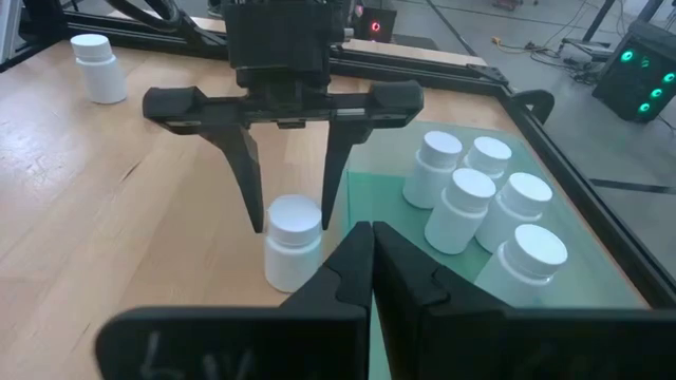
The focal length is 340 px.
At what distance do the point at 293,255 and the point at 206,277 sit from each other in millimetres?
73

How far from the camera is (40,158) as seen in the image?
0.321m

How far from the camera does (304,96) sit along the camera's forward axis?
0.218 metres

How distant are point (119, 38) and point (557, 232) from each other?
639 mm

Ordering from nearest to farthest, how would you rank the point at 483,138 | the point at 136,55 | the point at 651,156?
the point at 483,138 < the point at 136,55 < the point at 651,156

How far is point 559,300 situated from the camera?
0.282 metres

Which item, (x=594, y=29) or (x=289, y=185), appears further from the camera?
(x=594, y=29)

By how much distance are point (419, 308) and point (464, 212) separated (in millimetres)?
227

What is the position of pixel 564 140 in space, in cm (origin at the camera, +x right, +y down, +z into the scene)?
(153.4, -32.3, 228.9)

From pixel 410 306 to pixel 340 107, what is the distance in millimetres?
169

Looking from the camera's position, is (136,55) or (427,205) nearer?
(427,205)

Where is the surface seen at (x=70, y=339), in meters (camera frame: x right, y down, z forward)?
(-0.163, 0.092, 0.208)

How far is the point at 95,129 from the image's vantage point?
0.366 m

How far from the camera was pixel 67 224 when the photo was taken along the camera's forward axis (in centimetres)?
27.1

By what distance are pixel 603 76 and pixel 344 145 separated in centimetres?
367.7

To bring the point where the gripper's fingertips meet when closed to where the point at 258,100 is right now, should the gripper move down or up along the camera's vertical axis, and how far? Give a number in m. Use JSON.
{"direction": "up", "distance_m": 0.073}

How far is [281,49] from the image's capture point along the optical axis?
0.594 ft

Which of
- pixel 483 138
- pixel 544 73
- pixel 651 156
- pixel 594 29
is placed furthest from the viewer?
pixel 594 29

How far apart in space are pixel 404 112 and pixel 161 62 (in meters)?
0.434

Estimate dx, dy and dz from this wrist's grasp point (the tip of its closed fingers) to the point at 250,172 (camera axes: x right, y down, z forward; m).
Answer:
(-0.066, -0.029, 0.113)

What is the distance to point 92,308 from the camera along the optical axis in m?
0.224

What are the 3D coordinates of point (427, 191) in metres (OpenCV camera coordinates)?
(0.087, 0.002, 0.328)

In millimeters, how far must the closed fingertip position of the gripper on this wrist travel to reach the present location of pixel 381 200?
240

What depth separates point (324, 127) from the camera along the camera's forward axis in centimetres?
43.3

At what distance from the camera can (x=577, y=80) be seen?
3.206 meters

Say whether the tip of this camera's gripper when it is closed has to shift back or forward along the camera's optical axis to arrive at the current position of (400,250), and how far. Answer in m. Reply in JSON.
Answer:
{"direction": "back", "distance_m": 0.025}

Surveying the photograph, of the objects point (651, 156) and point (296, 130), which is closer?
point (296, 130)
